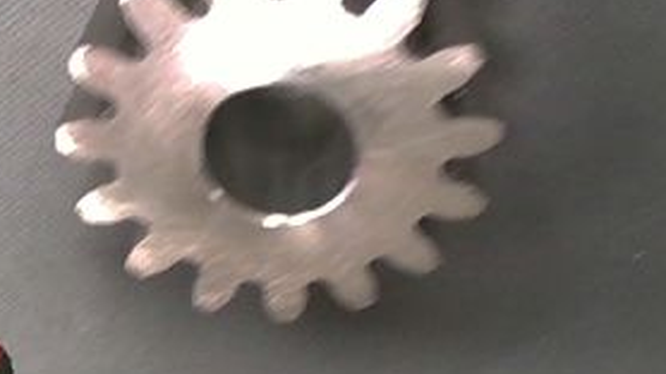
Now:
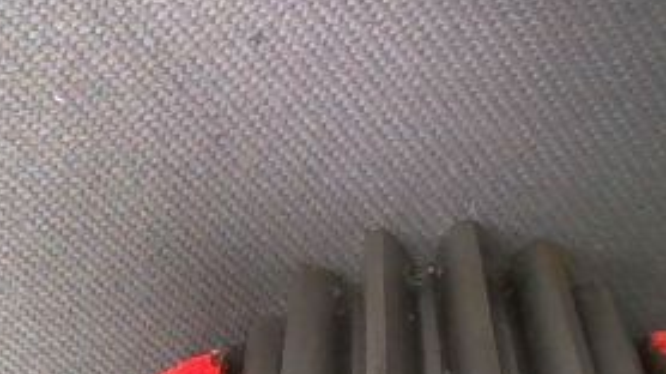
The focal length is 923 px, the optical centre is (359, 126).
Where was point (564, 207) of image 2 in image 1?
out of view
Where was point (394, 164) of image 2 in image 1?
out of view
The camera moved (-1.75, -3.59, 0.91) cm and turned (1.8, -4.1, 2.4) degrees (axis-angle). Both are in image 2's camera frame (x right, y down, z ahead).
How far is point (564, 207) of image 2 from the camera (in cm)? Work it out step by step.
Match in image 1: out of view, so can't triangulate
Depth by eye ≈ 8.8 cm
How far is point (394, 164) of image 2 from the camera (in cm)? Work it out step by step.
Match in image 1: out of view, so can't triangulate
Depth by eye ≈ 8.6 cm
